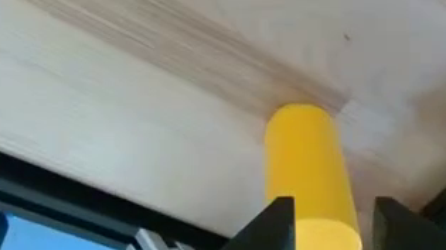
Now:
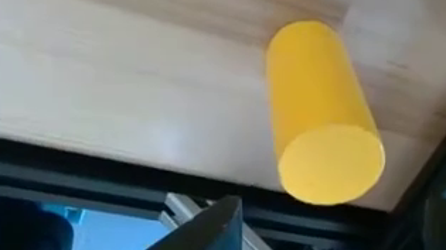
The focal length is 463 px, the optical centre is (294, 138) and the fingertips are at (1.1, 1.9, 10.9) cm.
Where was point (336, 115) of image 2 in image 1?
[324, 205]
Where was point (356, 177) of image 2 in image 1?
out of view
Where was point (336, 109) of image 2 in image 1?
[325, 197]
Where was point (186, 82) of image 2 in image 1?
[185, 134]
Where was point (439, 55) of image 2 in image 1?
[416, 155]
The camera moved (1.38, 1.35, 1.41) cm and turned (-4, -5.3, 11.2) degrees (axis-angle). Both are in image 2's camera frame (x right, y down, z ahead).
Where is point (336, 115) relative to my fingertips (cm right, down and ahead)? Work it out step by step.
Same point in image 1: (324, 205)
Lens distortion: small
With the camera's turn undone = (324, 205) rotated by (4, 5.3, -11.2) degrees = (376, 162)
Shift in y = 162 − 115 = 47 px
Pixels from centre = 162 − 138 = 24 px
Depth = (focal length × move down − pixels from centre × move ahead) ÷ shift = (463 × 1.35 − 24 × 1.41) ÷ 47 = (625.05 − 33.84) ÷ 47 = 591.21 ÷ 47 = 12.6 cm
Right of the camera = (x − centre x) × depth ÷ focal length = (336 − 294) × 12.6 ÷ 463 = 1.1 cm
Down from the camera = (y − centre y) × depth ÷ focal length = (115 − 138) × 12.6 ÷ 463 = -0.6 cm
From the fingertips = (right, down, depth) − fingertips = (1.1, -0.6, 12.6) − (1.1, 1.9, 10.9) = (0.0, -2.5, 1.7) cm
If I closed now, would that point be between the fingertips? no
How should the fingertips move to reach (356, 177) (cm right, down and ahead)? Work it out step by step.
Same point in image 1: out of view, so can't triangulate
Depth ≈ 12.9 cm
Right of the camera = (x − centre x) × depth ÷ focal length = (356 − 294) × 12.9 ÷ 463 = 1.7 cm
Down from the camera = (y − centre y) × depth ÷ focal length = (177 − 138) × 12.9 ÷ 463 = 1.1 cm
From the fingertips = (right, down, depth) − fingertips = (1.7, 1.1, 12.9) − (1.1, 1.9, 10.9) = (0.6, -0.8, 2.0) cm
If I closed now, would that point be between the fingertips? no
